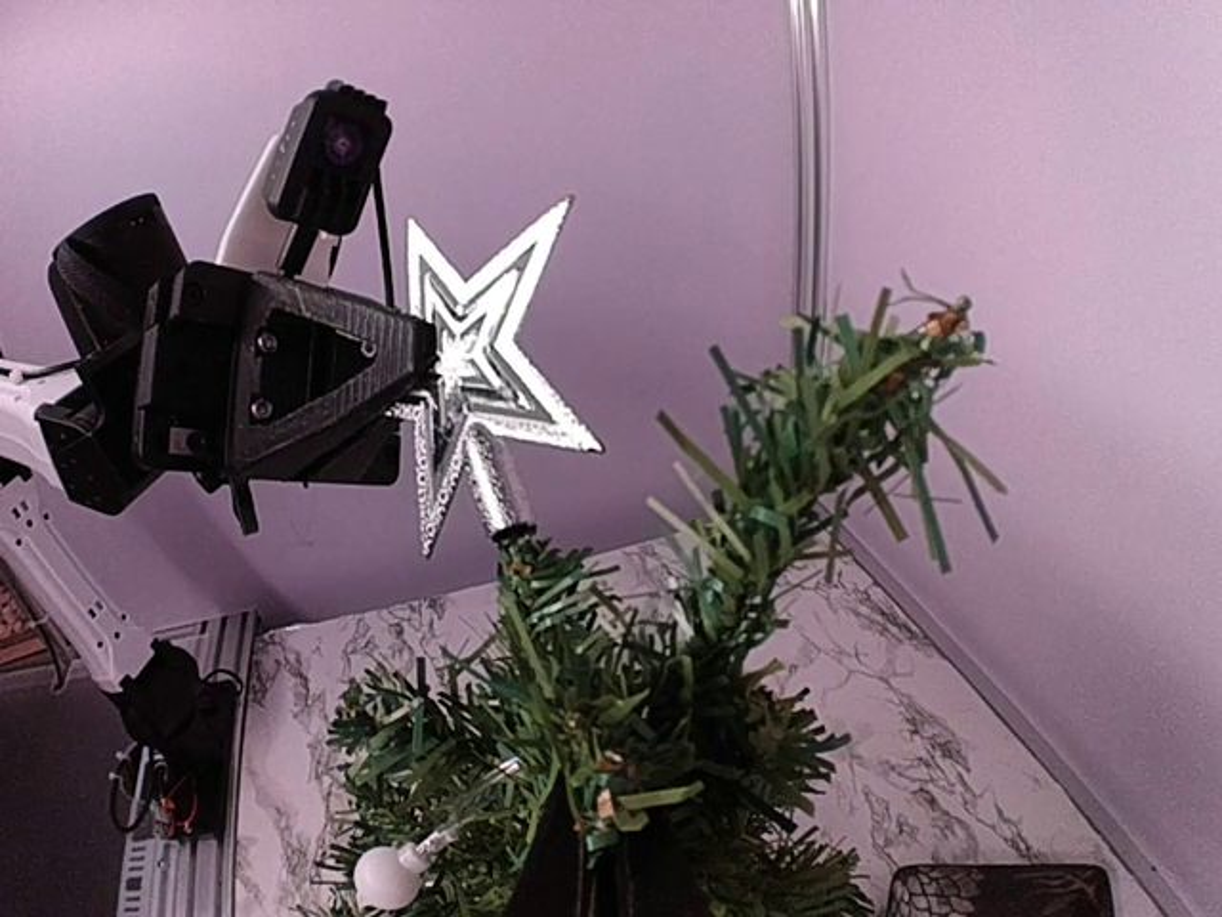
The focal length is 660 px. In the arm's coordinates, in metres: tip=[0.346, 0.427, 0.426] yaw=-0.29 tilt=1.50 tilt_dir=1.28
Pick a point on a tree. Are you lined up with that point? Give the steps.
Tree: at (631, 734)
Going straight down, the gripper lands at: (601, 787)
Gap right in the image: about 0.005 m
Gap up in the image: about -0.002 m
Image right, in the arm's axes = (cos(yaw), sin(yaw)) = (cos(-0.29), sin(-0.29)) = (0.958, -0.286)
Image up, in the arm's axes = (-sin(yaw), cos(yaw)) = (0.286, 0.958)
Move = gap right * image right + gap up * image up = 0.005 * (0.958, -0.286) + (-0.002) * (0.286, 0.958) = (0.004, -0.003) m
Target = tip + move = (0.346, 0.427) + (0.004, -0.003) = (0.350, 0.424) m
Length of the move = sqrt(0.004^2 + (-0.003)^2) = 0.005 m
Lined up (within 0.02 m)? 0.005 < 0.02, so yes
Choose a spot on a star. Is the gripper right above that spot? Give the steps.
Star: at (482, 365)
Going straight down, the gripper lands at: (601, 787)
Gap right in the image: about -0.024 m
Gap up in the image: about 0.087 m
Image right, in the arm's axes = (cos(yaw), sin(yaw)) = (cos(-0.29), sin(-0.29)) = (0.958, -0.286)
Image up, in the arm's axes = (-sin(yaw), cos(yaw)) = (0.286, 0.958)
Move = gap right * image right + gap up * image up = -0.024 * (0.958, -0.286) + 0.087 * (0.286, 0.958) = (0.002, 0.090) m
Target = tip + move = (0.346, 0.427) + (0.002, 0.090) = (0.348, 0.517) m
Length of the move = sqrt(0.002^2 + 0.090^2) = 0.090 m
Lined up (within 0.02 m)? 0.090 >= 0.02, so no
